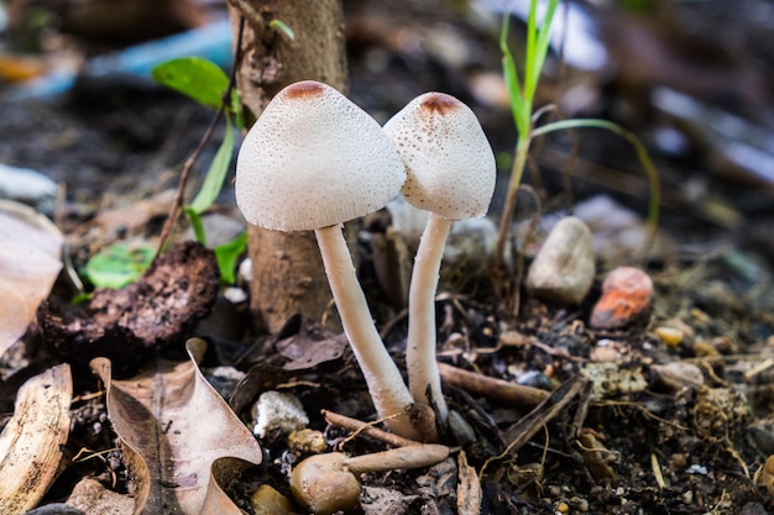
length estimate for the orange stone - 21 mm
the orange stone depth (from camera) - 319 mm
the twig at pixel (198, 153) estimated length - 69 mm
